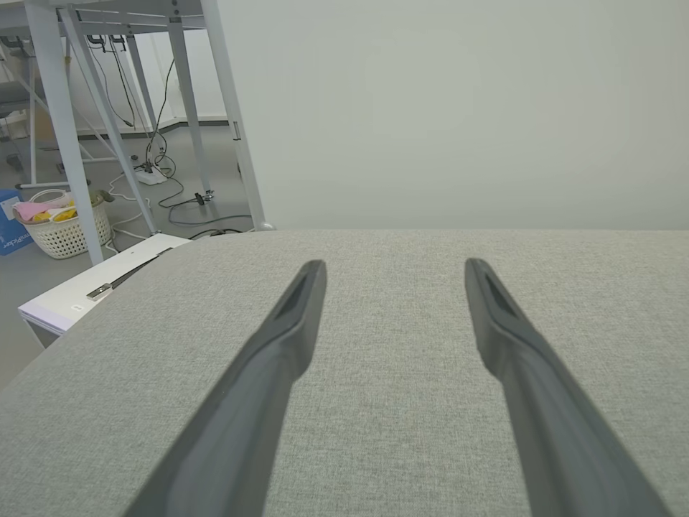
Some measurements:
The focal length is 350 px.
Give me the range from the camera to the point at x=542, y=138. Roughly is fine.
The estimated depth of the point at x=542, y=138 from the camera is 554 mm.
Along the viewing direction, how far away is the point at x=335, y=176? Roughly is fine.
In camera coordinates, the point at x=335, y=176 has a depth of 682 mm.
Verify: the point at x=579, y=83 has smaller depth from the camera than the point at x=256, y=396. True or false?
false
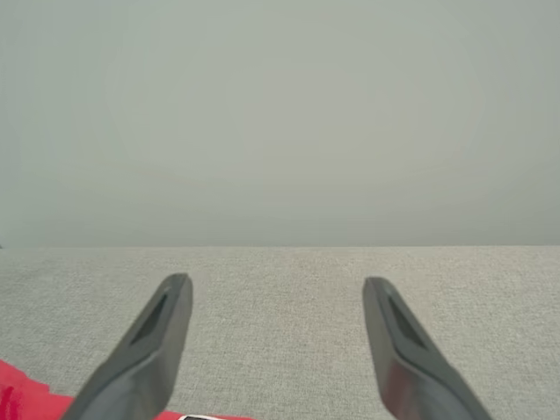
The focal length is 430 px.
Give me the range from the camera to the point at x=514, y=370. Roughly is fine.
The estimated depth of the point at x=514, y=370 from the camera is 277 mm.
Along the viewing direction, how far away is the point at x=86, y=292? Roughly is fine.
In camera coordinates, the point at x=86, y=292 has a depth of 396 mm.
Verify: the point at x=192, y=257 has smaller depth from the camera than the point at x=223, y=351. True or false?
false
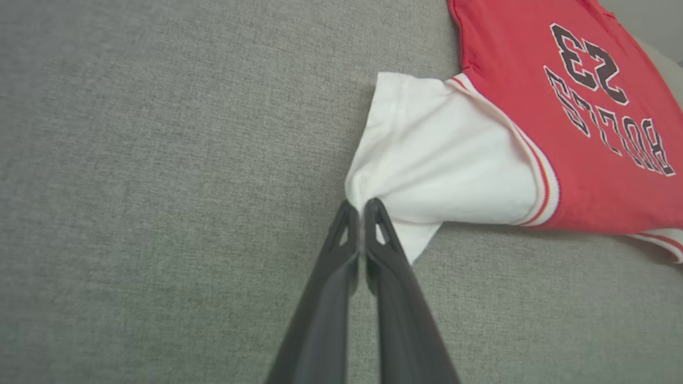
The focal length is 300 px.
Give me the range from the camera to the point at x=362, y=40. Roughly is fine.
The estimated depth of the point at x=362, y=40 from the camera is 184 mm.
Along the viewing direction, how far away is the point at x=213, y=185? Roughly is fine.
In camera coordinates, the point at x=213, y=185 has a depth of 133 mm.
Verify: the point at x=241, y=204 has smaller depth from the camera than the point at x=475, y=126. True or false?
true
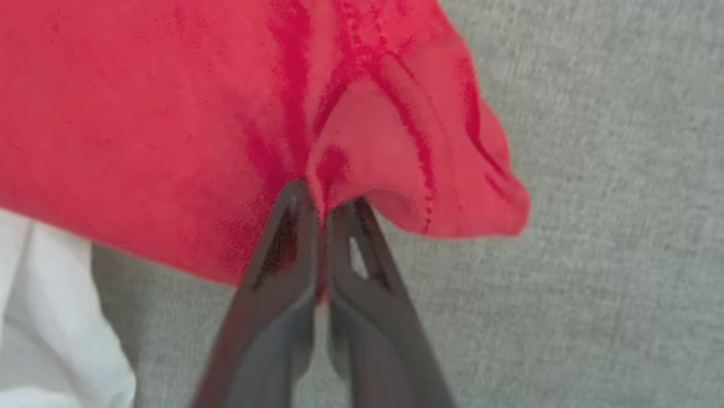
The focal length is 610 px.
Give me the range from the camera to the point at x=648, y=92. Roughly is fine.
The estimated depth of the point at x=648, y=92 from the camera is 146 mm.
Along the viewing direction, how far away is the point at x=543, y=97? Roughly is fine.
In camera coordinates, the point at x=543, y=97 has a depth of 143 mm.
